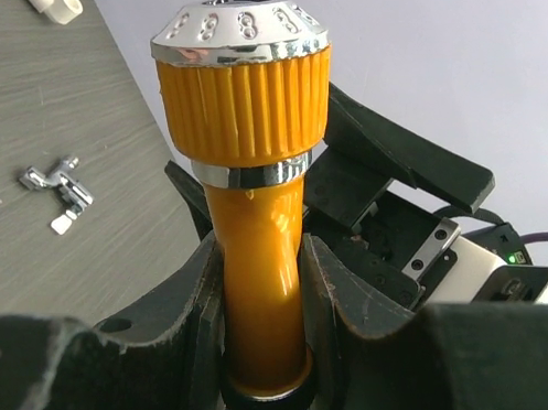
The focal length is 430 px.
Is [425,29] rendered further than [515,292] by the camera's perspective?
Yes

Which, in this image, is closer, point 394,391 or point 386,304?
point 394,391

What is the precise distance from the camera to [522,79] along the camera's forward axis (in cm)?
67.8

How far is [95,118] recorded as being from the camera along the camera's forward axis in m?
0.625

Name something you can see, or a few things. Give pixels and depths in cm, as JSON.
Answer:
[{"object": "orange tap", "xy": [255, 138], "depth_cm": 8.8}]

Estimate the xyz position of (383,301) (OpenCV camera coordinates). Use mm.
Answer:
(22, 19, 86)

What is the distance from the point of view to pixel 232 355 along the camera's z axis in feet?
0.361

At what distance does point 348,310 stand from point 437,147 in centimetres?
15.8

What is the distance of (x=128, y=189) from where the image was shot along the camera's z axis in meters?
0.645

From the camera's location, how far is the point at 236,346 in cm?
10.9

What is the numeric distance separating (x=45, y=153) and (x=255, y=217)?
1.648 ft

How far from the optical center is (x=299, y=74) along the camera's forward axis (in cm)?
8.5

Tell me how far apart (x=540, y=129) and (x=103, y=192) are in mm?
690

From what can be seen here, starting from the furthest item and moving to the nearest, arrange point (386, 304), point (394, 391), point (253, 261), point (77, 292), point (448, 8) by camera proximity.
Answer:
point (448, 8) → point (77, 292) → point (253, 261) → point (386, 304) → point (394, 391)

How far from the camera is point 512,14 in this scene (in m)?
0.647

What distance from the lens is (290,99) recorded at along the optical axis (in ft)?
0.281

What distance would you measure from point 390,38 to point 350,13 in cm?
7.8

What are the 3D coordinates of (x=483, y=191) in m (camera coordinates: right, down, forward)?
(0.099, -0.007, 0.202)
